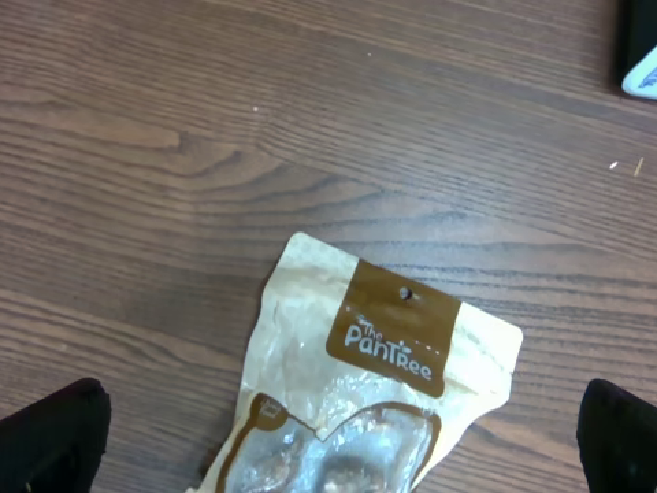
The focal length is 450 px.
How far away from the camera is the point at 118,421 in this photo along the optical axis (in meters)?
0.273

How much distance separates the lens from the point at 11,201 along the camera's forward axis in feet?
0.927

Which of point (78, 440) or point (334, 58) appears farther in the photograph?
point (334, 58)

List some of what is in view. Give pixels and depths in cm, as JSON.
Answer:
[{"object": "pouch", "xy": [370, 363], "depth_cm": 24.5}]

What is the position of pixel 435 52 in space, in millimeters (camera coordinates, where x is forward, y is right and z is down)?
(293, 71, -129)

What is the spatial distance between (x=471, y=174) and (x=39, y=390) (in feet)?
0.993

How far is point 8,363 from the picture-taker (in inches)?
10.82

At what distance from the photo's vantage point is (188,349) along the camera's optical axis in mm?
276

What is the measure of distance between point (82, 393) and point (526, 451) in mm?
272

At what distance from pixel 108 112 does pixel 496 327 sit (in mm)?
282

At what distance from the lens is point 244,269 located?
11.03 inches

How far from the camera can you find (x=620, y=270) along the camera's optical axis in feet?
0.925

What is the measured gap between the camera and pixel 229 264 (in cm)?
28.0

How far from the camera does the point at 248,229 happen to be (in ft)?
0.926

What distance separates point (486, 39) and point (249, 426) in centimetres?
29.0

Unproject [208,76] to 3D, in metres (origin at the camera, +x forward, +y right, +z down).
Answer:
(0.290, -0.078, -0.111)

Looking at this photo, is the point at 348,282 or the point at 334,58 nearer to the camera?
the point at 348,282

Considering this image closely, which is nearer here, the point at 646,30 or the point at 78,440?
the point at 78,440
